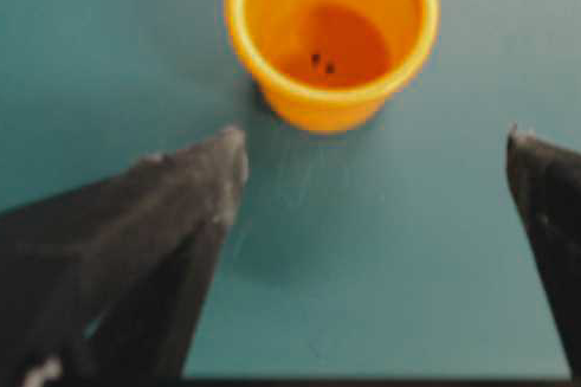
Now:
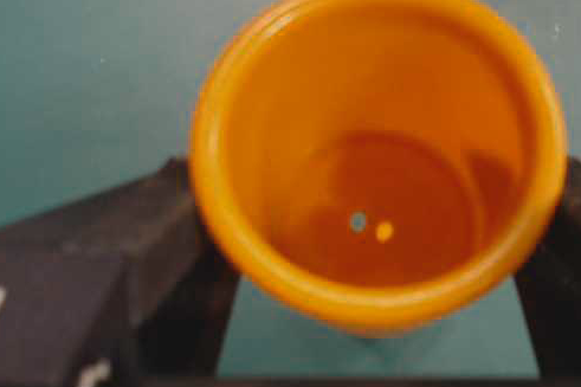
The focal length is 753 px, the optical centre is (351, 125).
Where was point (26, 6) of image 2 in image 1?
out of view
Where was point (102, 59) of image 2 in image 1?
out of view
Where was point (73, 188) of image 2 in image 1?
out of view
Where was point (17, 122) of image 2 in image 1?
out of view
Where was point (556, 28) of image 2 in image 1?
out of view
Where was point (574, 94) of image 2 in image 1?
out of view
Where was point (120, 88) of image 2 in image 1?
out of view
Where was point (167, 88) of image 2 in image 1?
out of view
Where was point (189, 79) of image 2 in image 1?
out of view
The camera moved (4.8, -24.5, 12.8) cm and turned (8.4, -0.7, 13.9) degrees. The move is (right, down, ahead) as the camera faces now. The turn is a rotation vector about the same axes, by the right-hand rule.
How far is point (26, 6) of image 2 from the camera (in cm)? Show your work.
In image 1: out of view, so can't triangulate
Depth: about 29.8 cm
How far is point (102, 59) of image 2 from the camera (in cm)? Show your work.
In image 1: out of view, so can't triangulate
Depth: about 28.8 cm
